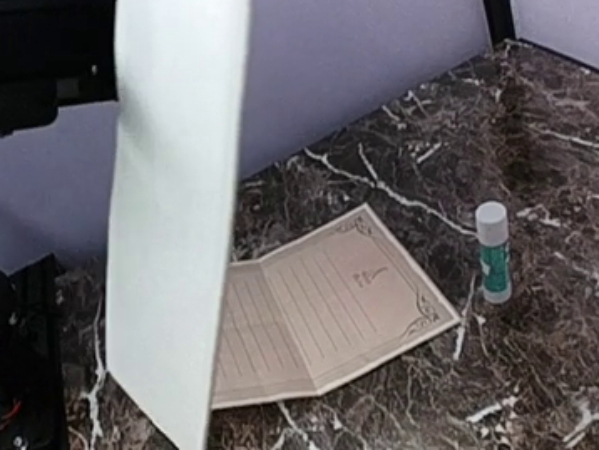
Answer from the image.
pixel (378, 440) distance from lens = 15.5 inches
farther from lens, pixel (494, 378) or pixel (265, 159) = pixel (265, 159)
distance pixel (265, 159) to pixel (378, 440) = 17.4 inches
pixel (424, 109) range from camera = 27.4 inches
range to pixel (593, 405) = 14.0 inches
